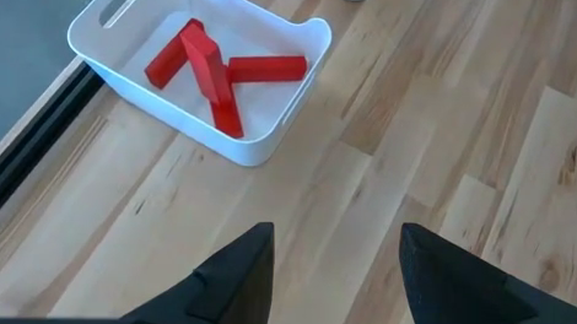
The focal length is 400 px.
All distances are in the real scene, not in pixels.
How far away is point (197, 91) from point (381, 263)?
0.248 meters

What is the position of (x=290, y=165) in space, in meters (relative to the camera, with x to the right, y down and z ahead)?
(0.002, 0.003, 0.390)

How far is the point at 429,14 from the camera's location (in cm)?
45.8

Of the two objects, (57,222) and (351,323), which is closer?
(351,323)

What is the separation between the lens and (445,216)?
37.4 centimetres

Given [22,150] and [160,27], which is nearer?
[22,150]

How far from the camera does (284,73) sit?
1.318ft

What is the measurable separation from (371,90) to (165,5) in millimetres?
234

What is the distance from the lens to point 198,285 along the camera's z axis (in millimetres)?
69

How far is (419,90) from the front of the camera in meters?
0.422

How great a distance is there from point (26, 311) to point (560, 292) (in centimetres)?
47.4

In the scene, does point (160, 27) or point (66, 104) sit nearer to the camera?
point (66, 104)

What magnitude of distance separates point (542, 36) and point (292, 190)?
34.6 cm

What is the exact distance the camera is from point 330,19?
1.484 feet

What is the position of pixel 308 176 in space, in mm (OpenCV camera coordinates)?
(20, 14, 386)

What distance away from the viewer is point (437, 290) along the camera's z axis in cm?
8.1

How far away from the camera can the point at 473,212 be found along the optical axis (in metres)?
0.375

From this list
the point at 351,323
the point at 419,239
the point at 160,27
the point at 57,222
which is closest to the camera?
the point at 419,239

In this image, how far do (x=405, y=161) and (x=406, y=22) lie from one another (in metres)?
0.171

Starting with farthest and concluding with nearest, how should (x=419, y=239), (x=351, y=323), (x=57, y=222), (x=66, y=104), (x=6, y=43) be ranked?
(x=6, y=43) > (x=66, y=104) > (x=57, y=222) > (x=351, y=323) > (x=419, y=239)

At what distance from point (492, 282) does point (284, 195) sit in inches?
12.29

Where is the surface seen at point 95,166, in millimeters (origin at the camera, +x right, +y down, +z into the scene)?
(-184, 4, 386)

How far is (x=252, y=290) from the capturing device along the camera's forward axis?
7.7cm
